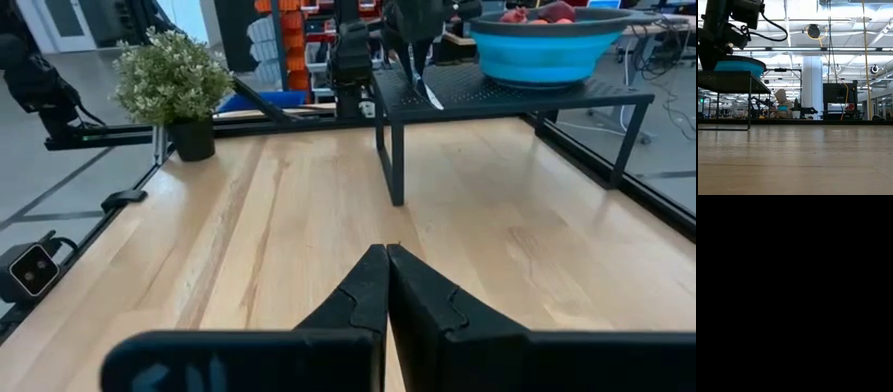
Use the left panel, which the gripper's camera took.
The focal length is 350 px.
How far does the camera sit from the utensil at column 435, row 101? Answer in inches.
Looks like 17.4 inches.

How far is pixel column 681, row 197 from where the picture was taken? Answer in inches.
Somewhere near 76.0 inches.

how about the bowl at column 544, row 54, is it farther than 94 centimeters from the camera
no

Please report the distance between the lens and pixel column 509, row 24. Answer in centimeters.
It's about 40.9 centimeters away.

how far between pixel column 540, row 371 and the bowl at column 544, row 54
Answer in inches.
Close to 18.7 inches.

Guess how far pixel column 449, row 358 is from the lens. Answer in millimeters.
Approximately 54 millimeters.

